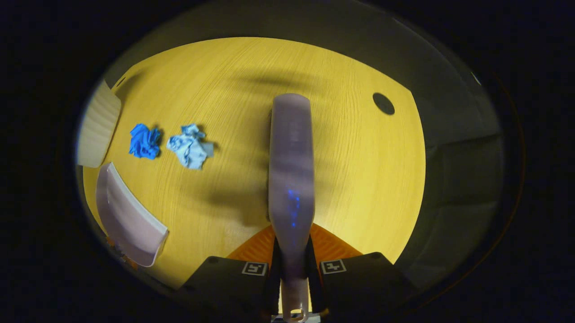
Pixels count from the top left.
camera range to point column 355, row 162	19.0 centimetres
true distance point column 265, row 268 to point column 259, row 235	5.0 centimetres
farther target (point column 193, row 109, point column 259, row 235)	point column 193, row 109
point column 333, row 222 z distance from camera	17.3 centimetres
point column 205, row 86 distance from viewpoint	18.0 centimetres
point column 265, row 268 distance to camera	6.4 centimetres
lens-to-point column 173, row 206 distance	14.8 centimetres
